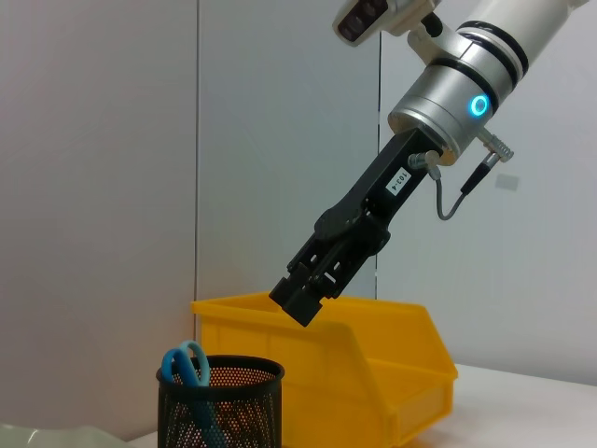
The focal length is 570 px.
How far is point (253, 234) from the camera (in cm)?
66.2
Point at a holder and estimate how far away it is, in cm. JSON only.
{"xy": [219, 411], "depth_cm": 33.1}
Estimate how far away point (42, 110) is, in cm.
45.5
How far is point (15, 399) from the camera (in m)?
0.443
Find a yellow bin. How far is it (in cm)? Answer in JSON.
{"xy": [392, 374], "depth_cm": 56.2}
